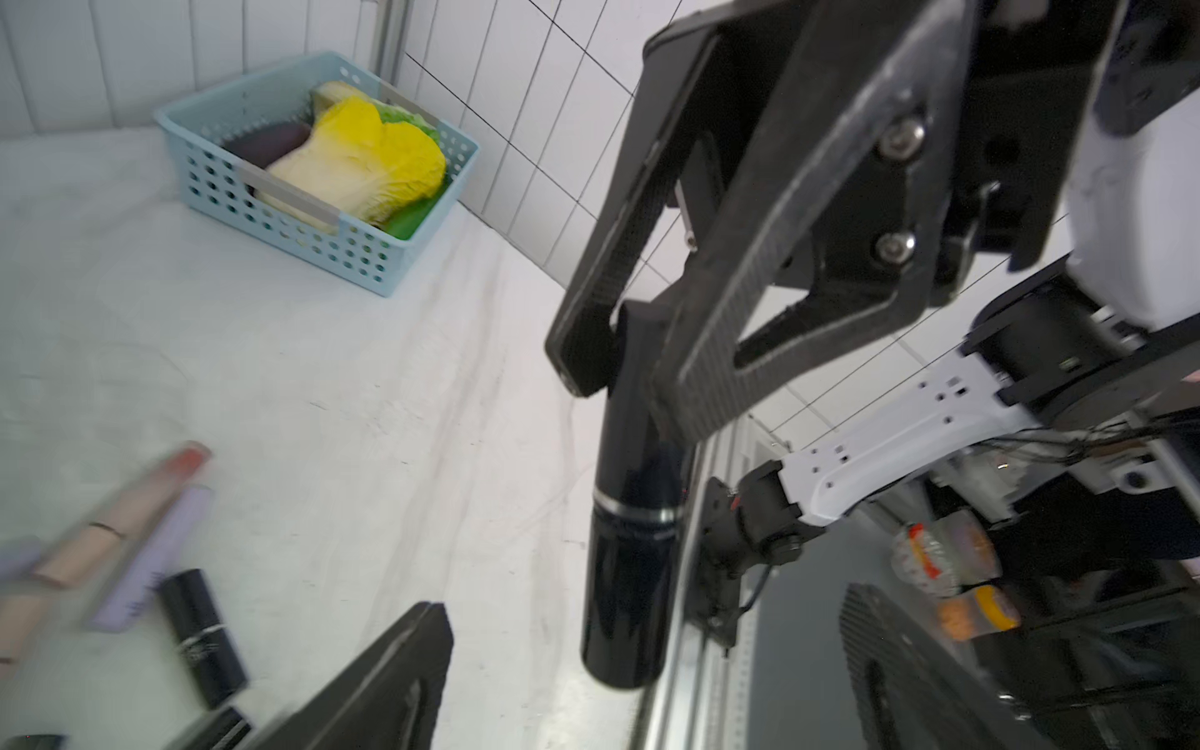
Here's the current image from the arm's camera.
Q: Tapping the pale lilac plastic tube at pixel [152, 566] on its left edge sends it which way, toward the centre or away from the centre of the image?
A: toward the centre
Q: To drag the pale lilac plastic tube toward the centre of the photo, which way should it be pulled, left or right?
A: right
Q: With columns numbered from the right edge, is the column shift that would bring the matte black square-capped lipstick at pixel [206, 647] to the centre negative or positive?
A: negative
